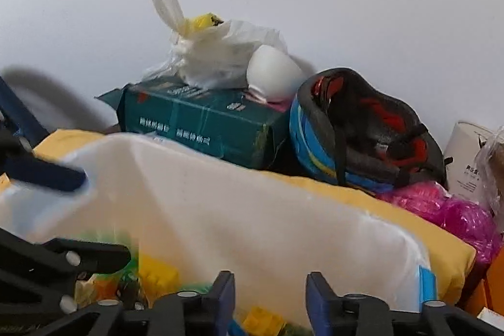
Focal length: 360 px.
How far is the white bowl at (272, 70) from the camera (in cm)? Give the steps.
Physical span: about 8.7 cm
Edges: (255, 98), (288, 54)
Span in pixels = sqrt((288 - 255)^2 + (98 - 54)^2) = 55 px
Distance = focal length * physical span / span in pixels = 360 * 8.7 / 55 = 56.9 cm
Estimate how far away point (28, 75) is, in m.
0.852
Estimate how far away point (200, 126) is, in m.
0.524
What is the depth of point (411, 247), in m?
0.228
